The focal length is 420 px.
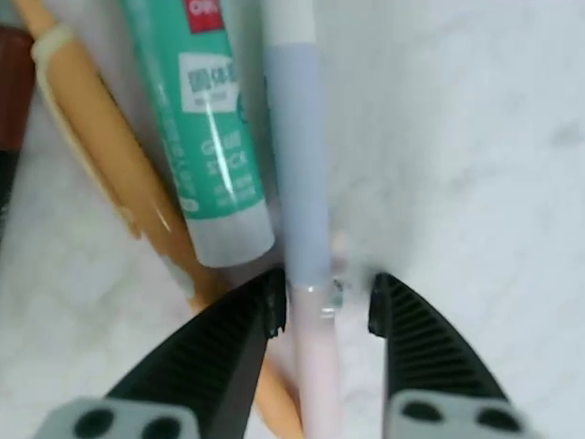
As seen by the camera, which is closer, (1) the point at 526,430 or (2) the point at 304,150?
(1) the point at 526,430

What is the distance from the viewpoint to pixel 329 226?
0.12 m

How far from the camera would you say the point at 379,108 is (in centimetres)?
11.0

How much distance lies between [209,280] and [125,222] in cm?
2.8

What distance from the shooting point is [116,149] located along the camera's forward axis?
0.339 ft

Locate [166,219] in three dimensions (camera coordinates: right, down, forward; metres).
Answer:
(-0.033, 0.000, 0.112)

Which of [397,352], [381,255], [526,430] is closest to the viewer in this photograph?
[526,430]

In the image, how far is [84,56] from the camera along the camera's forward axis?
0.10 meters

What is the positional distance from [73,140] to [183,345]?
0.06 meters

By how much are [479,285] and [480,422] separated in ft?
0.23

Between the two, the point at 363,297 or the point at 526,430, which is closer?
the point at 526,430

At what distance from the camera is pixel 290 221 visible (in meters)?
0.11

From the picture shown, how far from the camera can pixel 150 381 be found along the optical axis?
0.285ft

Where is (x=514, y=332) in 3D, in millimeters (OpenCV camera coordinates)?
(73, 37, 139)

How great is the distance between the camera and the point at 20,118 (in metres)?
0.10

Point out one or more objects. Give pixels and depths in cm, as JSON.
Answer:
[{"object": "glue stick", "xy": [203, 126], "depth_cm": 9.3}, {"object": "pastel blue-and-pink pen", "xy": [300, 184], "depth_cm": 10.8}, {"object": "orange pen", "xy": [114, 175], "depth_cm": 10.5}]

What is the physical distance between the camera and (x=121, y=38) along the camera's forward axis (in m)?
0.10

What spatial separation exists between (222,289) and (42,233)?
5.2cm
